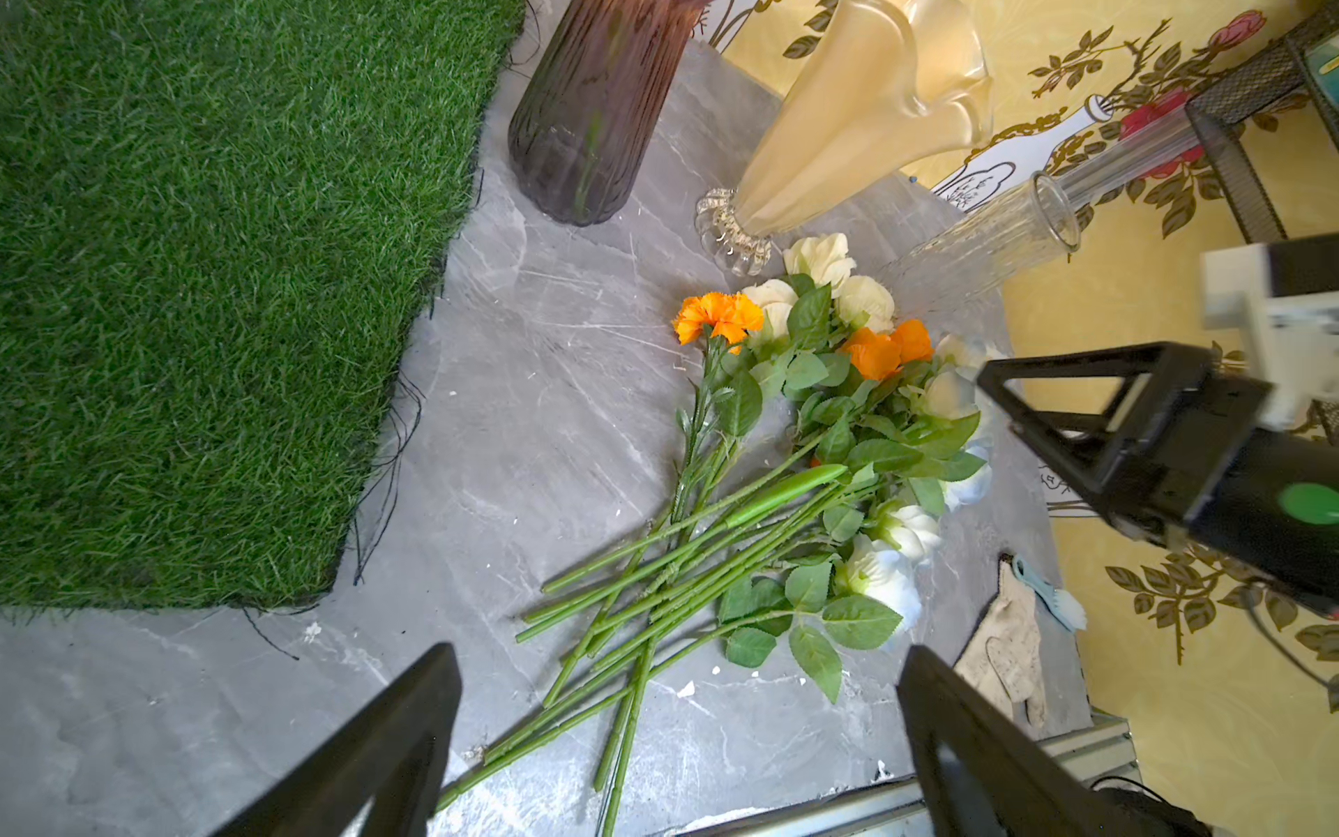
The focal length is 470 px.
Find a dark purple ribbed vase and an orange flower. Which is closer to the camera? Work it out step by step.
Dark purple ribbed vase: at (588, 111), depth ~ 30.7 cm
Orange flower: at (732, 315), depth ~ 38.7 cm
Depths: 30.7 < 38.7
Answer: dark purple ribbed vase
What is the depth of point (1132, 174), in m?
0.701
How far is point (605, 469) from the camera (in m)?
0.352
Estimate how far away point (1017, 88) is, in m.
0.632
